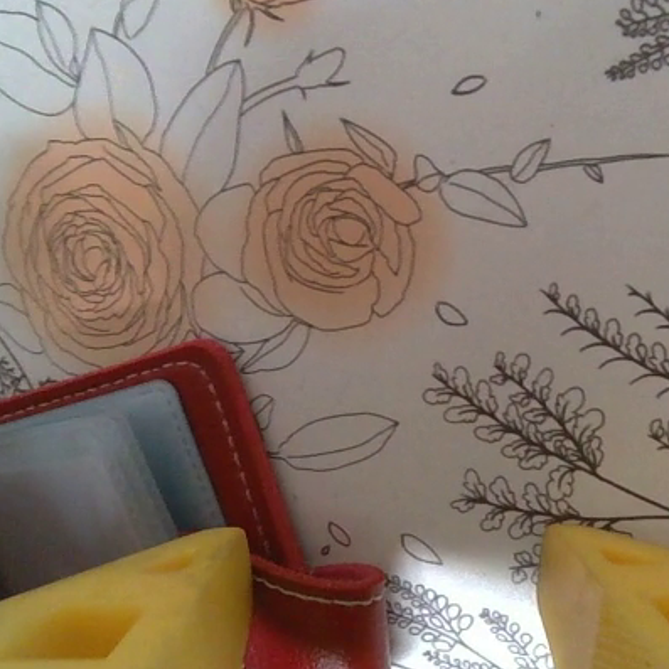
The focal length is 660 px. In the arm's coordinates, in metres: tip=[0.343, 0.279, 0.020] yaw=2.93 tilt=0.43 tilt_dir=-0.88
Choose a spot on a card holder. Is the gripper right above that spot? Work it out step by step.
Card holder: at (319, 629)
Where the gripper would land: (410, 534)
Error right in the picture ≈ -0.011 m
Error up in the picture ≈ -0.012 m
Picture right, in the arm's axes = (cos(yaw), sin(yaw)) = (cos(2.93), sin(2.93)) = (-0.978, 0.210)
Picture up, in the arm's axes = (-sin(yaw), cos(yaw)) = (-0.210, -0.978)
Move = error right × picture right + error up × picture up = -0.011 × (-0.978, 0.210) + (-0.012) × (-0.210, -0.978) = (0.013, 0.009) m
Target = tip + move = (0.343, 0.279) + (0.013, 0.009) = (0.356, 0.288) m
Distance to move = √(0.013² + 0.009²) = 0.016 m
Lined up (within 0.02 m)? 0.016 < 0.02, so yes
